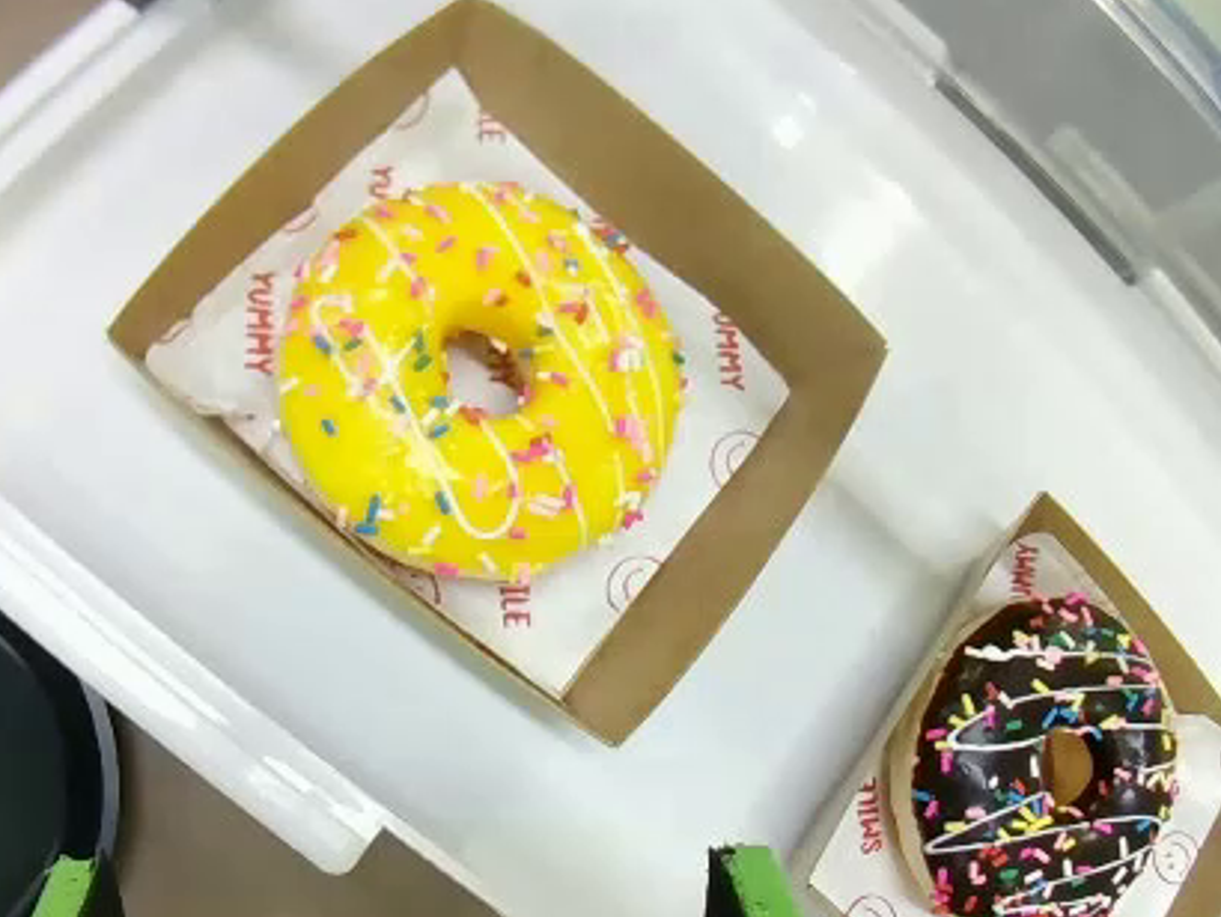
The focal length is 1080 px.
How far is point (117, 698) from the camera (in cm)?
21.3
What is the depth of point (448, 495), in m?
0.224
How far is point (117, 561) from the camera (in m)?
0.235
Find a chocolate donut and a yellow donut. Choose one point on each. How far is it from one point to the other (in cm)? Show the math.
Chocolate donut: at (1049, 686), depth: about 24.7 cm
Yellow donut: at (466, 492), depth: about 22.5 cm
Offset in the image plane: about 15.6 cm
Depth offset = 24.7 - 22.5 = 2.2 cm
Straight-line distance = sqrt(offset in the image plane^2 + depth offset^2) = sqrt(15.6^2 + 2.2^2) = 15.8 cm
